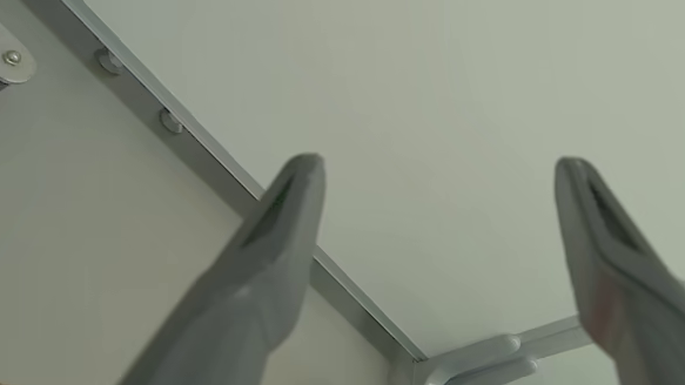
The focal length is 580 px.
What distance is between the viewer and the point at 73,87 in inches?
27.55

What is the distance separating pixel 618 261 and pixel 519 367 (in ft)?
3.123

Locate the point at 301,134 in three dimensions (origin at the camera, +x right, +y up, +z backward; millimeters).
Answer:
(-48, 73, -716)

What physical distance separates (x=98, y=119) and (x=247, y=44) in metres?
0.211

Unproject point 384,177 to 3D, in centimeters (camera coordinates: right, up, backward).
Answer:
(5.7, 2.0, -74.1)

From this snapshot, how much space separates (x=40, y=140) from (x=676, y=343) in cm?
68.3

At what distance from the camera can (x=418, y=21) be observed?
23.29 inches

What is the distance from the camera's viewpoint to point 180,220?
0.762 meters

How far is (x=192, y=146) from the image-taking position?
2.714 feet

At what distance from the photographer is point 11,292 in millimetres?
565

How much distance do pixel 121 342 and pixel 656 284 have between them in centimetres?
64.0

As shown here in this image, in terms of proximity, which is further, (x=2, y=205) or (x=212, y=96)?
(x=212, y=96)

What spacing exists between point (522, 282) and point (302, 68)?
451mm

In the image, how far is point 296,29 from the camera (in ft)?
2.046

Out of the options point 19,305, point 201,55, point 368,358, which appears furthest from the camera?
point 368,358

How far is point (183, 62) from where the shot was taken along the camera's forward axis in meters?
0.674

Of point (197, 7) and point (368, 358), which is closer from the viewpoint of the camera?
point (197, 7)

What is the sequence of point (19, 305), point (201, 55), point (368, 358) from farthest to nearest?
point (368, 358) > point (201, 55) > point (19, 305)

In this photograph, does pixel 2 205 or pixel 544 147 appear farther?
pixel 544 147

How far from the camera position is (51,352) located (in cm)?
57.4

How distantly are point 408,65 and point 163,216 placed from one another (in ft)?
1.167

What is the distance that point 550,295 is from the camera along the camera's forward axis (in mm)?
840

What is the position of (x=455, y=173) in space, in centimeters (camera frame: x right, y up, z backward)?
(14.5, 2.5, -71.9)
